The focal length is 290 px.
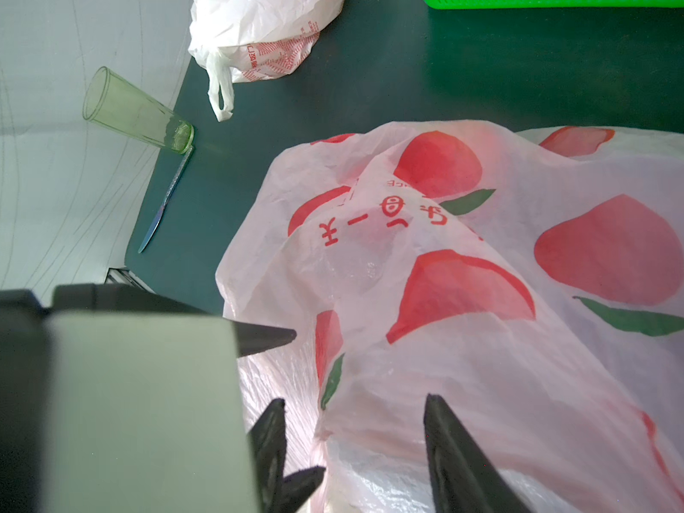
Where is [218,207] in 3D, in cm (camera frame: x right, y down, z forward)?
(-19.7, -7.4, 46.3)

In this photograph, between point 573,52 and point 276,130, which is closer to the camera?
point 573,52

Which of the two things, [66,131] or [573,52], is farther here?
[66,131]

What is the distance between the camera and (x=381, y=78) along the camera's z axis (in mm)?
332

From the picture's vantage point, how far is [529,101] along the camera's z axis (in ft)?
0.80

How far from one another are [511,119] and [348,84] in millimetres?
199

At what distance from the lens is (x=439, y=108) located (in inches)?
11.27

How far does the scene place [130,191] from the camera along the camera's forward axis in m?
0.62

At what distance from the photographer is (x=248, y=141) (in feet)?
1.48

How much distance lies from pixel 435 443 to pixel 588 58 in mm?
298

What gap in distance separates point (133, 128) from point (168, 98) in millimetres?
223

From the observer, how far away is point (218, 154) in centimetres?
48.9

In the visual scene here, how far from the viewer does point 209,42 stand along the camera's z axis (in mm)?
343

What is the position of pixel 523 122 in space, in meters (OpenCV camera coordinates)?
(0.156, -0.107, 0.243)

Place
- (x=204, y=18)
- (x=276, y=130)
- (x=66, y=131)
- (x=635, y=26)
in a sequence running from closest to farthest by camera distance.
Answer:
1. (x=635, y=26)
2. (x=204, y=18)
3. (x=276, y=130)
4. (x=66, y=131)

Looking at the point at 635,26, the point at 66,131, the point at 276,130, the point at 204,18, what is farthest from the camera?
the point at 66,131

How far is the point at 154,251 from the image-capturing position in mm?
549

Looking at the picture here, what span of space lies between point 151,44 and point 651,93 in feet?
2.53

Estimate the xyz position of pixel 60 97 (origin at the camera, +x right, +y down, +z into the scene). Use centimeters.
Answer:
(-49.1, -25.9, 50.5)

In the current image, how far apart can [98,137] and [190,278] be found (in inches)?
13.42

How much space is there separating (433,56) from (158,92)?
0.59 meters

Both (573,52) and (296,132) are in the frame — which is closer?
(573,52)

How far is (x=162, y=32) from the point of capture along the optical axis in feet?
1.93
